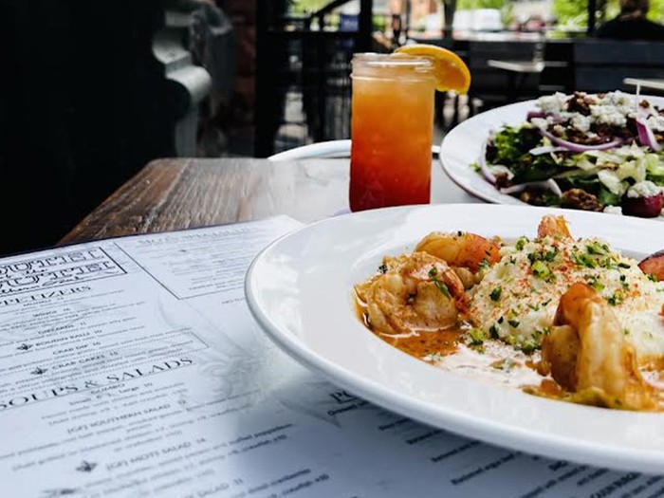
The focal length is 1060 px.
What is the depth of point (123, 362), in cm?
54.5
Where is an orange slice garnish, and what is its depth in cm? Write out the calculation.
Position in the image: (442, 66)
Edge pixels: (406, 45), (470, 86)
Span in pixels = √((470 − 406)² + (86 − 45)²) = 76 px
True span ≈ 5.6 cm
Depth = focal length × true span / span in pixels = 1060 × 5.6 / 76 = 78.1 cm
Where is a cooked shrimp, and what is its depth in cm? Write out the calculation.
Position in the image: (593, 354)
Edge pixels: (561, 297), (628, 409)
Span in pixels = √((628 − 561)² + (409 − 297)²) = 131 px
True span ≈ 6.1 cm
Depth = focal length × true span / span in pixels = 1060 × 6.1 / 131 = 49.4 cm
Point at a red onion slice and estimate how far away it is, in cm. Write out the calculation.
Position in the image: (580, 146)
Edge pixels: (542, 134), (620, 144)
Span in pixels = √((620 − 542)² + (144 − 134)²) = 79 px
True span ≈ 6.5 cm
Depth = focal length × true span / span in pixels = 1060 × 6.5 / 79 = 87.2 cm
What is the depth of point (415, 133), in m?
0.76
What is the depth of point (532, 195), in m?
0.82
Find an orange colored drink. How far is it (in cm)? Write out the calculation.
Position in the image: (390, 130)
Edge pixels: (384, 206), (396, 54)
Span in pixels = √((396 − 384)² + (206 − 54)²) = 152 px
True span ≈ 11.0 cm
Depth = focal length × true span / span in pixels = 1060 × 11.0 / 152 = 76.7 cm
